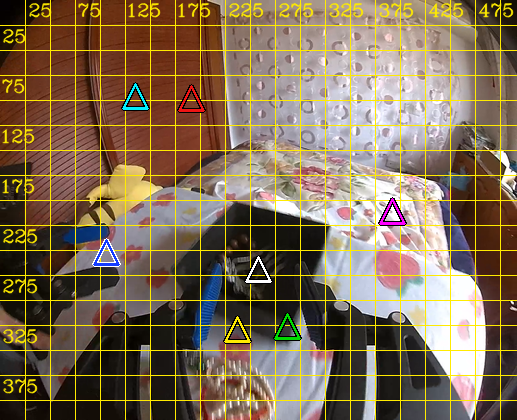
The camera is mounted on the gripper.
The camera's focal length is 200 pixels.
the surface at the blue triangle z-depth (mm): 269
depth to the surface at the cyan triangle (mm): 639
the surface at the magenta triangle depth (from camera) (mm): 733
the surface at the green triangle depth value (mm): 129
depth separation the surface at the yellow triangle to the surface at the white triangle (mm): 44
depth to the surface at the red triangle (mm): 936
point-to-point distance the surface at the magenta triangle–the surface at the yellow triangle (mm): 836
